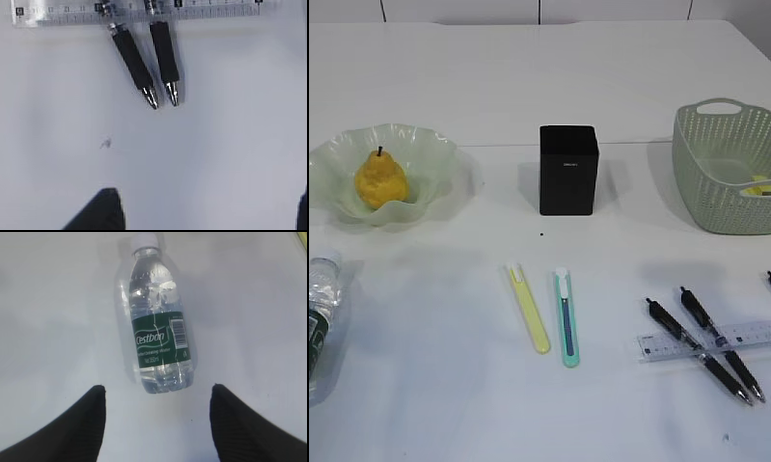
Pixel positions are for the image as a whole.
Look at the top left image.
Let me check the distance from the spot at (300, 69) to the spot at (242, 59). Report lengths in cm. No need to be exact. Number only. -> 4
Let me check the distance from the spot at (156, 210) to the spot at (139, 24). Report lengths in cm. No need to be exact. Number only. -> 12
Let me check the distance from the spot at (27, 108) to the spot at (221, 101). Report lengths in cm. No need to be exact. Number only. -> 13
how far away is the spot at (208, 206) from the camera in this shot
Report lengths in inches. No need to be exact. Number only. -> 13
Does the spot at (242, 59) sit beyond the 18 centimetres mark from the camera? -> Yes
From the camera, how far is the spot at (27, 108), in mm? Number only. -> 336
